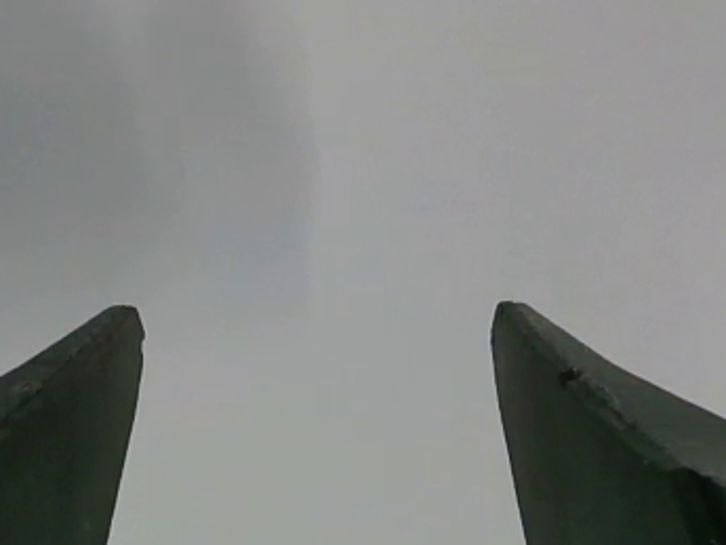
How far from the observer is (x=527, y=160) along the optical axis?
0.853 ft

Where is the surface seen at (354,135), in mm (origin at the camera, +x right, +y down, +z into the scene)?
(-2, -39, 231)

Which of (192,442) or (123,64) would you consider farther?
(192,442)

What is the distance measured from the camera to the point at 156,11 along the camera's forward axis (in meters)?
0.20

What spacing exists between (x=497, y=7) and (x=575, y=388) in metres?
0.16

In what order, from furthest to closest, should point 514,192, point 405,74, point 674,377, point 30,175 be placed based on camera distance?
point 674,377 > point 514,192 > point 405,74 > point 30,175

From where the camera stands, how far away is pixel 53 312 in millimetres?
209

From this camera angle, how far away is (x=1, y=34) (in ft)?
0.60

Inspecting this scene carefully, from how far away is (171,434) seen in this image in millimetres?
234

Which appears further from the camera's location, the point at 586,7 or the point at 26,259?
the point at 586,7

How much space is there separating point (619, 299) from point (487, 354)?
5.6 centimetres

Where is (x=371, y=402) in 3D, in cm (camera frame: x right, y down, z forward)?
(0.2, 4.0, 26.0)

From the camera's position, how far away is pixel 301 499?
0.852 ft

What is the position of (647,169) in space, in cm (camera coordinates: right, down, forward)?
(9.6, -3.5, 28.3)

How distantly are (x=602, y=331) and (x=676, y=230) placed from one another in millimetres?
45

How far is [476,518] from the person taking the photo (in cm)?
29.4

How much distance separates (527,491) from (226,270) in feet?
0.39

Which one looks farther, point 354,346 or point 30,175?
point 354,346

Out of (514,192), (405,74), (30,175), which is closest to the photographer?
(30,175)

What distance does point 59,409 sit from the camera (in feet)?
0.34

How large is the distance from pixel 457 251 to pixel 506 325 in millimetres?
113

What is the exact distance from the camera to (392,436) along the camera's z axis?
0.27 meters

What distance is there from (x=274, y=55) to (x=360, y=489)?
0.14 metres
